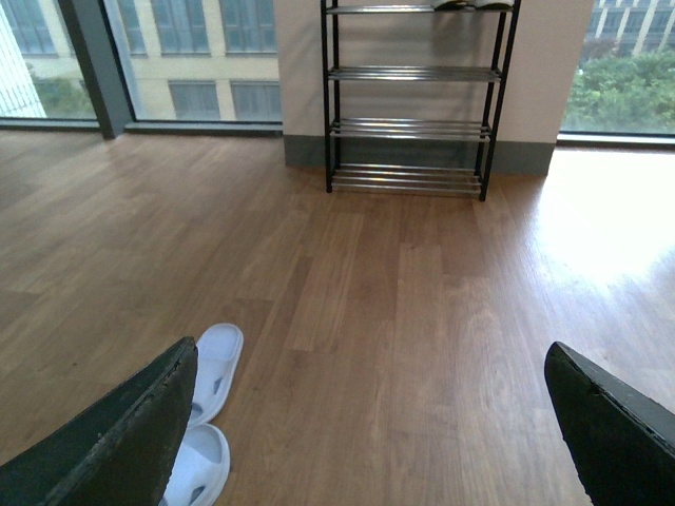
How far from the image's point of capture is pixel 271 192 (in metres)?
1.420

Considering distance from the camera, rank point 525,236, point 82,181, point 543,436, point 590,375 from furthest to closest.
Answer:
point 82,181
point 525,236
point 543,436
point 590,375

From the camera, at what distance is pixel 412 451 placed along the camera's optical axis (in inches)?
24.53

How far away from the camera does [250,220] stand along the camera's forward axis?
1.248 meters

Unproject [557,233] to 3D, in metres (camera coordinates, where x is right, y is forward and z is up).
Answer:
(0.628, 1.195, 0.070)

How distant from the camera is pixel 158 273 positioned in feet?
3.333

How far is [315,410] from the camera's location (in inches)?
27.03

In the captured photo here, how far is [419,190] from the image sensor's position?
4.707ft

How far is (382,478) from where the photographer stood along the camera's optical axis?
590 millimetres

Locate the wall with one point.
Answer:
(543,74)

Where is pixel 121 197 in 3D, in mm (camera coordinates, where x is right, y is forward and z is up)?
(-709, 1371, 199)

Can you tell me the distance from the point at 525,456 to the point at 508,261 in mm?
557

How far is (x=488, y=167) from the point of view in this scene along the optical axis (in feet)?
4.571

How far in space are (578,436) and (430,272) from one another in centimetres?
95.7

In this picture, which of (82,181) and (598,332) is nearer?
(598,332)

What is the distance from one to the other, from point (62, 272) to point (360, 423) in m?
0.817

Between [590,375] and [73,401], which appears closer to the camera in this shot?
[590,375]

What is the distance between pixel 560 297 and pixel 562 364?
37.89 inches
